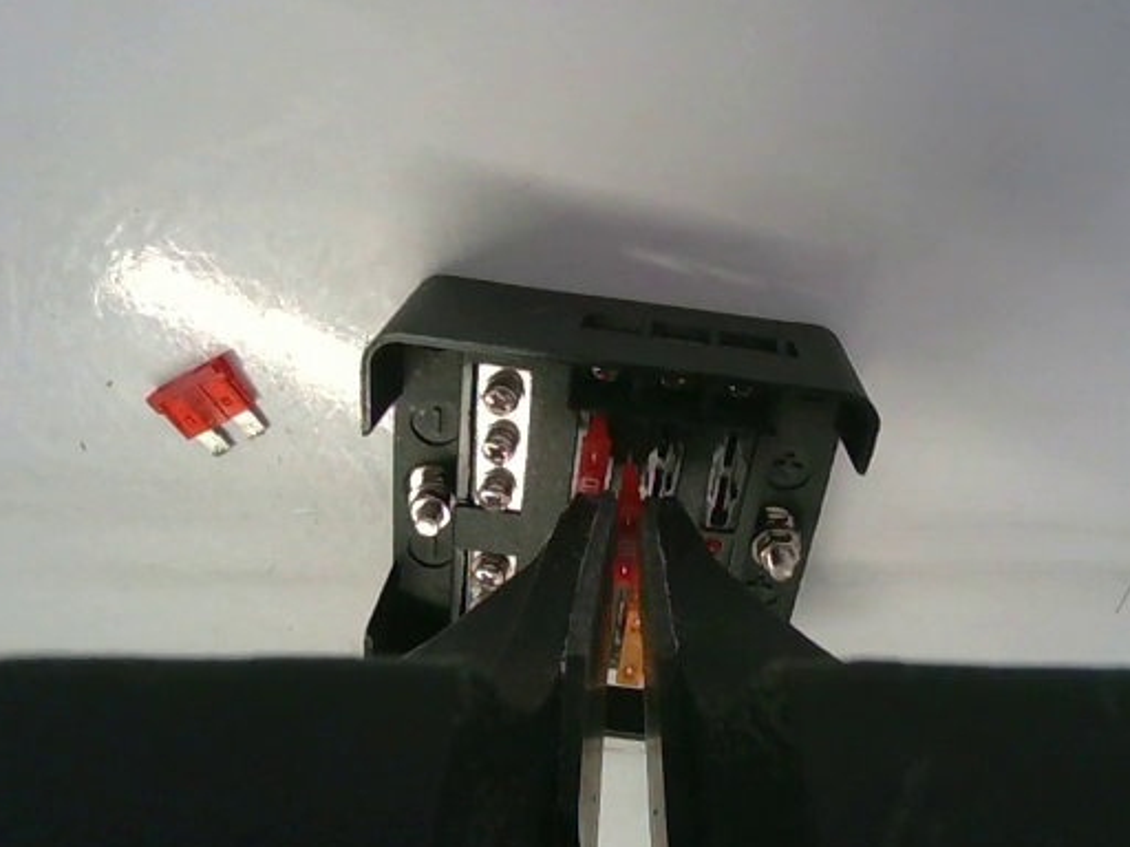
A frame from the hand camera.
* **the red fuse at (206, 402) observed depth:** 181mm
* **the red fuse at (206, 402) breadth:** 19mm
